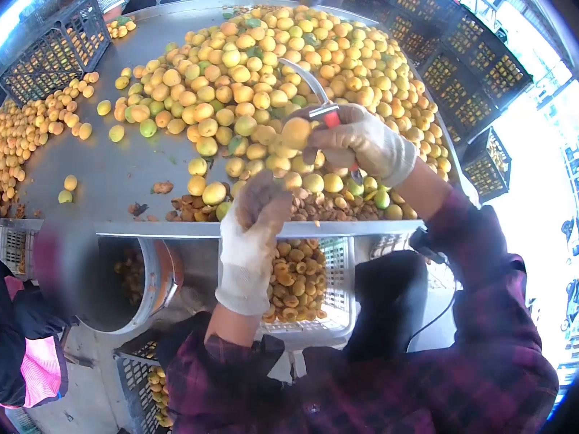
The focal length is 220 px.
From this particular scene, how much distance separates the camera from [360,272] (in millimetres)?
589

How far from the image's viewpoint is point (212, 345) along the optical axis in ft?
0.687

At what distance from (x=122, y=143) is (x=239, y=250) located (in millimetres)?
460

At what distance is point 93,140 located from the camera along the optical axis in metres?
0.398

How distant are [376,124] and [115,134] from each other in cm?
55.0

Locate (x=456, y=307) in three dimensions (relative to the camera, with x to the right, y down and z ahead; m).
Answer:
(0.237, 0.127, 0.227)

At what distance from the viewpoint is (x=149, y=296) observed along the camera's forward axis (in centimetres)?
38.8

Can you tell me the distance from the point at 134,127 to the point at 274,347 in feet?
1.906

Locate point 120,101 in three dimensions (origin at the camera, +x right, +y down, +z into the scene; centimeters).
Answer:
(-43.6, -30.4, 39.5)

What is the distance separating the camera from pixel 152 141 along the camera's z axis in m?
0.429

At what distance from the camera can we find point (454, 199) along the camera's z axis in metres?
0.219

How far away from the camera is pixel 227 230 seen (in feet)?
0.779

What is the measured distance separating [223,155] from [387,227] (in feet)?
1.242

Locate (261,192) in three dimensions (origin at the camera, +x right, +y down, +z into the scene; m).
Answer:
(-0.036, -0.032, 0.284)

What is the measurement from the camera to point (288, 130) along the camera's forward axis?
0.816ft

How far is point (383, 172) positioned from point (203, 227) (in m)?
0.285

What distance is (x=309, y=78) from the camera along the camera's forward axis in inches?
8.21
